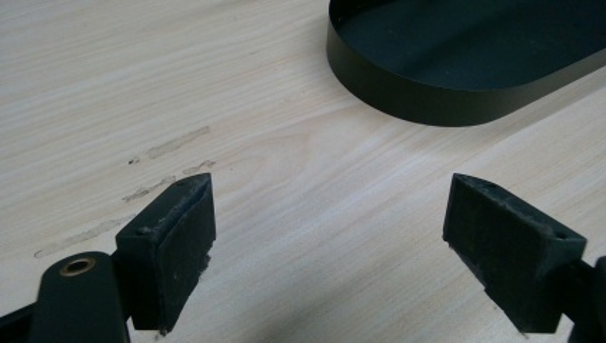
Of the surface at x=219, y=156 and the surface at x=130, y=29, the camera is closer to the surface at x=219, y=156.
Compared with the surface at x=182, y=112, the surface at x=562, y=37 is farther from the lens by 33 mm.
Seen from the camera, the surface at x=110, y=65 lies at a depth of 234 mm.
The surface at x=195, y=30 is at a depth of 255 mm.
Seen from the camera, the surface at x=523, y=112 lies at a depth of 204 mm.
